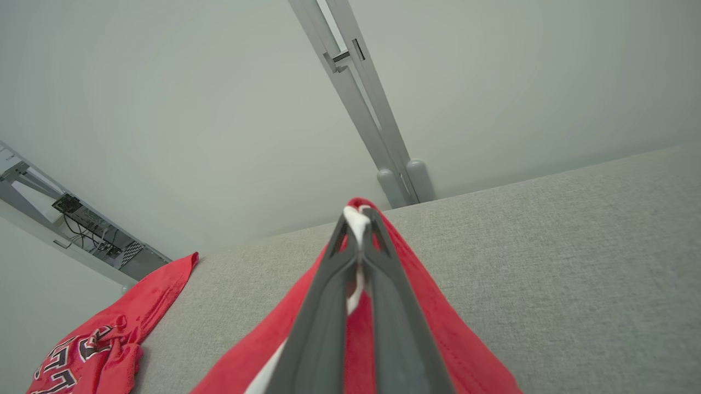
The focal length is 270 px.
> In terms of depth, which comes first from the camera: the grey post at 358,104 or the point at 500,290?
the point at 500,290
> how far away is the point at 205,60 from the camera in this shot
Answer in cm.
roughly 49.3 centimetres
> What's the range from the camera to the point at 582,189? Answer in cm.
roughly 23.7 centimetres
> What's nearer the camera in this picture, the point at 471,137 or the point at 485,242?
the point at 485,242
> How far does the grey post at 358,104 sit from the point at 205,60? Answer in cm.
roughly 29.5 centimetres
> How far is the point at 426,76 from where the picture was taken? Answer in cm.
roughly 45.3 centimetres
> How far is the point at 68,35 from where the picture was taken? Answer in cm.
roughly 49.4 centimetres
